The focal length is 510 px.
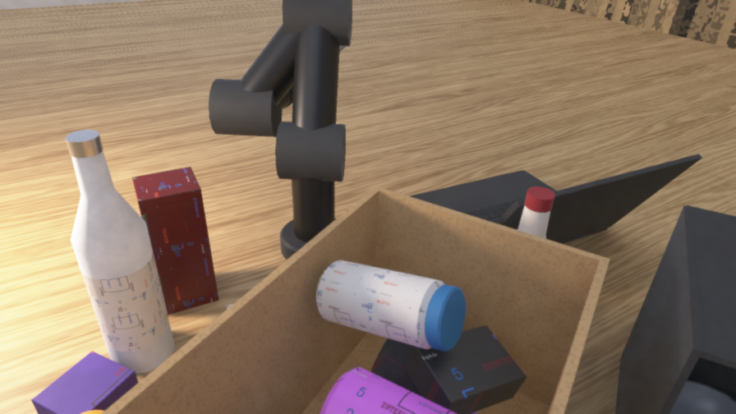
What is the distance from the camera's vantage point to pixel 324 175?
0.742 meters

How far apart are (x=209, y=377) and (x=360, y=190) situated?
65.4cm

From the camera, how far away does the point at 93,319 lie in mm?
705

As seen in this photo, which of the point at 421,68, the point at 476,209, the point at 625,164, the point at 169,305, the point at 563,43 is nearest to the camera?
the point at 169,305

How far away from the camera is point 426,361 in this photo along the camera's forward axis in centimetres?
45.8

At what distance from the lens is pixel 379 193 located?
1.948 ft

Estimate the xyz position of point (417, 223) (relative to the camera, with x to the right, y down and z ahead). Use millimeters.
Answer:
(57, 18, 584)

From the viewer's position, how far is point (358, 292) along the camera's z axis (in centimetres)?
47.2

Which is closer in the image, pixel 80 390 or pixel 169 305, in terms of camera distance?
pixel 80 390

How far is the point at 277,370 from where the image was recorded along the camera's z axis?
505 millimetres

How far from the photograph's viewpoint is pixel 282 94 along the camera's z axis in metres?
0.787

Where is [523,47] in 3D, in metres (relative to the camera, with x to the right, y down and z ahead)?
(0.631, -0.648, 2.070)

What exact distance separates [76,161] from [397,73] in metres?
1.333

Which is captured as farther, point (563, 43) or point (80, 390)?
point (563, 43)

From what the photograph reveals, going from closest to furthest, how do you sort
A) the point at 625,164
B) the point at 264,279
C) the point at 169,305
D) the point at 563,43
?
the point at 264,279 → the point at 169,305 → the point at 625,164 → the point at 563,43

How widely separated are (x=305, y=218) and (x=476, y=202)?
0.363 meters

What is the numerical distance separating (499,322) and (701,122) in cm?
119.1

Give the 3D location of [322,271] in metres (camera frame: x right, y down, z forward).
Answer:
(-0.047, 0.067, 0.528)

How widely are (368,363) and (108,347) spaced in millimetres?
316

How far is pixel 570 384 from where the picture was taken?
0.364 m

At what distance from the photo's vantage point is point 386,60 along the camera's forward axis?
1.845m

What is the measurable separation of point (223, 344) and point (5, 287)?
0.542 m
